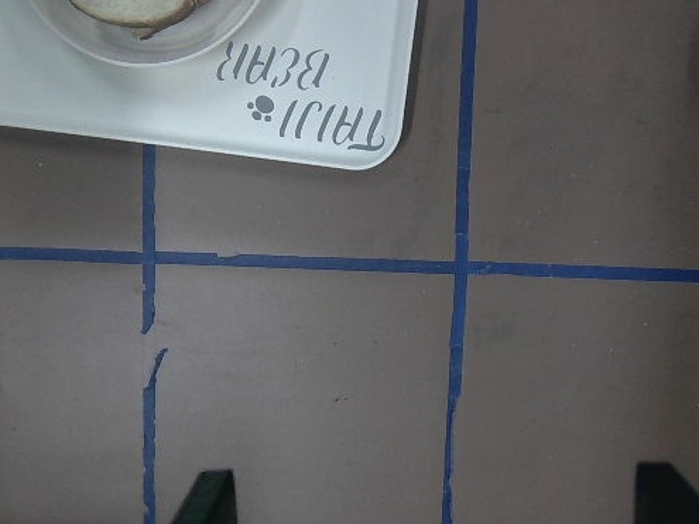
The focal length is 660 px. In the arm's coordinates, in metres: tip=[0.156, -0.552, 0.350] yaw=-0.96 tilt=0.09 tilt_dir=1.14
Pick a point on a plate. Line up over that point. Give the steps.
Plate: at (220, 17)
Going straight down, the gripper lands at: (421, 304)
Gap right in the picture ≈ -0.147 m
Gap up in the picture ≈ 0.223 m
Picture right, in the arm's axes = (cos(yaw), sin(yaw)) = (cos(-0.96), sin(-0.96)) = (0.574, -0.819)
Picture up, in the arm's axes = (-sin(yaw), cos(yaw)) = (0.819, 0.574)
Move = gap right × picture right + gap up × picture up = -0.147 × (0.574, -0.819) + 0.223 × (0.819, 0.574) = (0.098, 0.248) m
Target = tip + move = (0.156, -0.552) + (0.098, 0.248) = (0.254, -0.304) m
Distance to move = √(0.098² + 0.248²) = 0.267 m
Lined up to begin with (within 0.02 m)? 0.267 ≥ 0.02, so no
